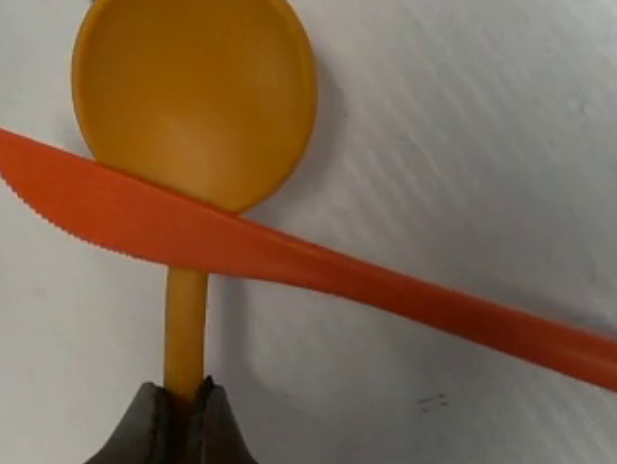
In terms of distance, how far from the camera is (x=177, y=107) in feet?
0.434

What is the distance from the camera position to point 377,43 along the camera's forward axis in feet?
0.483

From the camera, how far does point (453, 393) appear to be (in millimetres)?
148

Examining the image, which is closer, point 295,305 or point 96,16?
point 96,16

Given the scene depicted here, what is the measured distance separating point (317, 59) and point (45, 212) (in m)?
0.060

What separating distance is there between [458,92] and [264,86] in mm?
37

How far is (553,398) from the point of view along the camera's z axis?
0.141 meters

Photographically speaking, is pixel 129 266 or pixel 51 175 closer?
pixel 51 175

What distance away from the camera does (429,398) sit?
149mm

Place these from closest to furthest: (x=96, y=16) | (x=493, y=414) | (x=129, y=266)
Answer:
(x=96, y=16)
(x=493, y=414)
(x=129, y=266)

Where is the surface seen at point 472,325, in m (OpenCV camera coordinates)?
(0.029, 0.017, 0.141)

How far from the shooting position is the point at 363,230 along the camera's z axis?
151mm

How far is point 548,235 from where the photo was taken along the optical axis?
13.9cm

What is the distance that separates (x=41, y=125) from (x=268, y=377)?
8.1cm

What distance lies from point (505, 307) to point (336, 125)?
0.153 feet

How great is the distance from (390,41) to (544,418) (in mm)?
75

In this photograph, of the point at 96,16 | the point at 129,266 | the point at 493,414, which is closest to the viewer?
the point at 96,16

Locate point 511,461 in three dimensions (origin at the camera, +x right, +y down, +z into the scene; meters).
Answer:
(0.038, 0.043, 0.145)

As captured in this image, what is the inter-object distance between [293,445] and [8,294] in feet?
0.278

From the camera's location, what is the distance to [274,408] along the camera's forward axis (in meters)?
0.162

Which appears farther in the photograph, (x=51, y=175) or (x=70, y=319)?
(x=70, y=319)

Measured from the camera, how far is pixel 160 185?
135 millimetres

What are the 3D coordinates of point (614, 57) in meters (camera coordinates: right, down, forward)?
(0.049, -0.028, 0.133)
